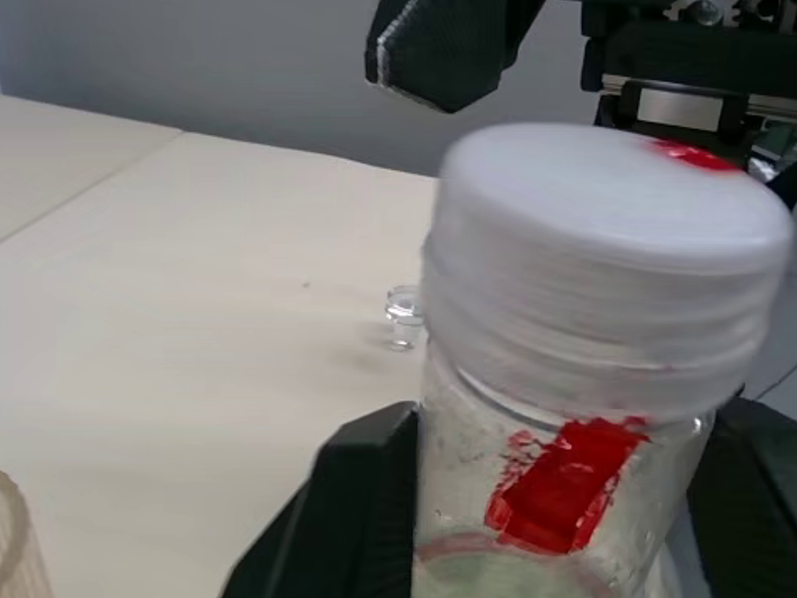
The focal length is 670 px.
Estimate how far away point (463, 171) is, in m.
0.070
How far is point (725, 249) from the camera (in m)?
0.063
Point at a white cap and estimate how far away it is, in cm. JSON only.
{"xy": [602, 273], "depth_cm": 6.2}
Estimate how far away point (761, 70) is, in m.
0.134
